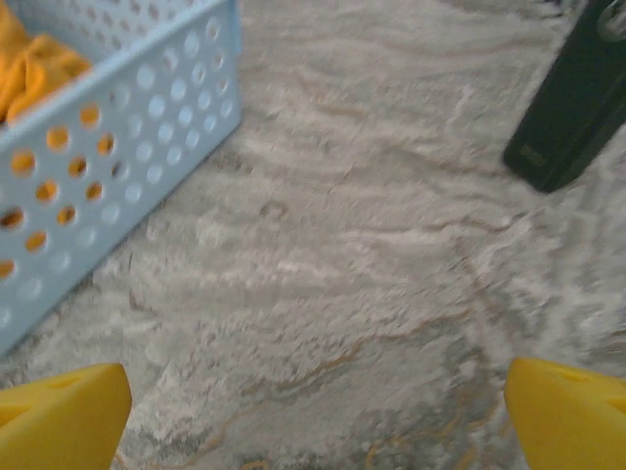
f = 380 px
Taking 0.1 m as the threshold, is point 291,244 beyond it from the camera? Answer yes or no. Yes.
Depth check: is the dark stick located at 572,108 in front of point 436,167 from the camera's point of view? Answer yes or no. Yes.
In this photo, does point 0,360 lie less than 0.22 m from the point the shot was taken from? Answer yes or no. Yes.
how far away is the orange t-shirt located at 34,60 from the blue basket located at 117,148 About 0.084 m.
Compare the depth of the orange t-shirt located at 34,60 and the blue basket located at 117,148. Which is farther? The orange t-shirt.
